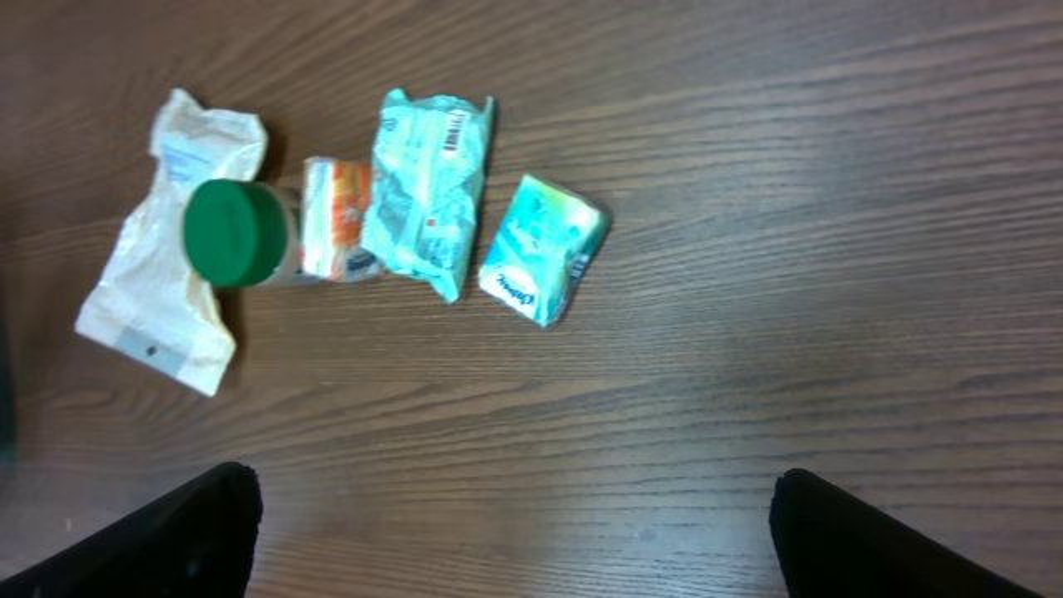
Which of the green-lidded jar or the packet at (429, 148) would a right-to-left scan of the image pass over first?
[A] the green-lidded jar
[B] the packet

B

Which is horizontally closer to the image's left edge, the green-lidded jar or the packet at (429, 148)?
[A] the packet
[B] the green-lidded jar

B

